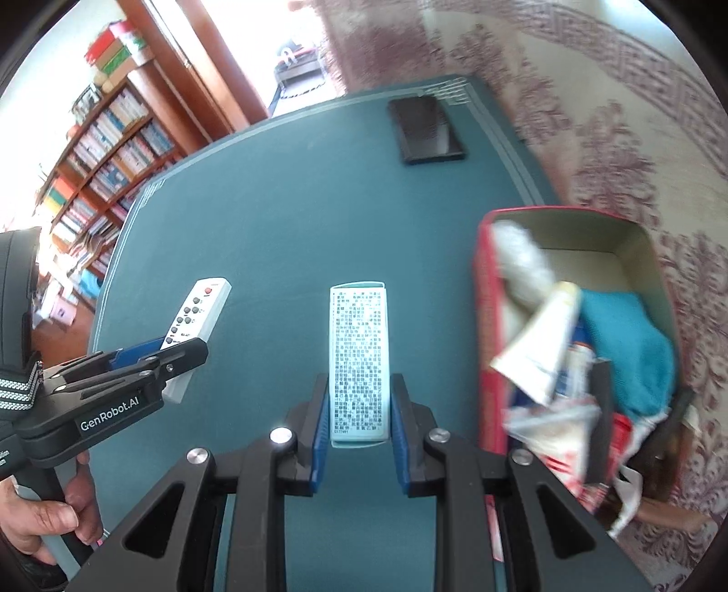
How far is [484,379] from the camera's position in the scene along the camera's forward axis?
16.9cm

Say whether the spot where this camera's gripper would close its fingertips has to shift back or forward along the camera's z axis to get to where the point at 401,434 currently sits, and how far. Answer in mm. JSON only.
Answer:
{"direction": "back", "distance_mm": 48}

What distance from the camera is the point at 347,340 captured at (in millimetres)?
114

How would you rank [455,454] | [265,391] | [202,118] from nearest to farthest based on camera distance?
[455,454], [265,391], [202,118]

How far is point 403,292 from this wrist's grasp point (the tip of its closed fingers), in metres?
0.11

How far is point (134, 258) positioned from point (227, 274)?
261 mm

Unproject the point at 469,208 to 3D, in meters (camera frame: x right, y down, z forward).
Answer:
(0.102, -0.093, 0.232)

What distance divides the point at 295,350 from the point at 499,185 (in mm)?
244

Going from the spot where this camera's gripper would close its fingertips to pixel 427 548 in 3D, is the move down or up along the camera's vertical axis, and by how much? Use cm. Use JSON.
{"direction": "down", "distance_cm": 13.2}

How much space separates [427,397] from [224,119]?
153.1 cm

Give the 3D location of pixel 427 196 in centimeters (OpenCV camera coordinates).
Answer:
(6.6, -10.9, 24.8)

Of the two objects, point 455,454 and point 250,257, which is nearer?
point 455,454

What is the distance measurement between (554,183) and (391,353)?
24.0 cm

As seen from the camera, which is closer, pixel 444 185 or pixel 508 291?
pixel 508 291

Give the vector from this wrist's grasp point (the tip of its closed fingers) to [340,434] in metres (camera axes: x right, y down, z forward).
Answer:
(-0.008, 0.011, -0.027)

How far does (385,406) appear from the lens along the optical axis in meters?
0.10

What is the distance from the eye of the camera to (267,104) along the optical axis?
1861 mm

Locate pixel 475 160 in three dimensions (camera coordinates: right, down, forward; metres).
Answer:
(0.124, -0.157, 0.250)

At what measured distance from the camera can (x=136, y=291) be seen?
1.086 feet

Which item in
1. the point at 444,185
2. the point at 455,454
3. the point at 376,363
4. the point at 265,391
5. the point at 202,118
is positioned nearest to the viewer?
the point at 455,454

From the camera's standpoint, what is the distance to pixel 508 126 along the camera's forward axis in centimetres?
25.7

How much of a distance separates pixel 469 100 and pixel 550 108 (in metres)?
0.12

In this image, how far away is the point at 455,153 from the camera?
0.25m

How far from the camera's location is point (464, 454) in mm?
67

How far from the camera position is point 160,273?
1.061ft

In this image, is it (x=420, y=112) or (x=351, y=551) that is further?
(x=420, y=112)

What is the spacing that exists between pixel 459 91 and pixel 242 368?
449mm
